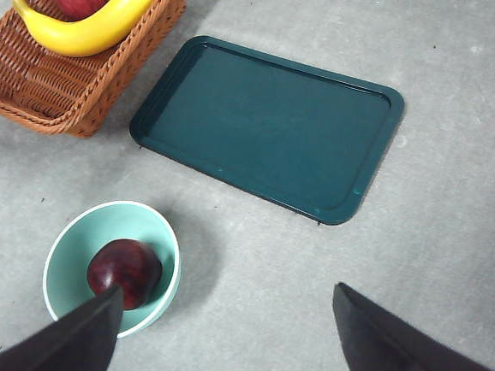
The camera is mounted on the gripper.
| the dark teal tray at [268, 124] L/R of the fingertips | right |
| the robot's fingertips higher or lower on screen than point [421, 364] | higher |
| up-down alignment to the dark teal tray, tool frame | 0.2 cm up |
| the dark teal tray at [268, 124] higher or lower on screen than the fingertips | higher |
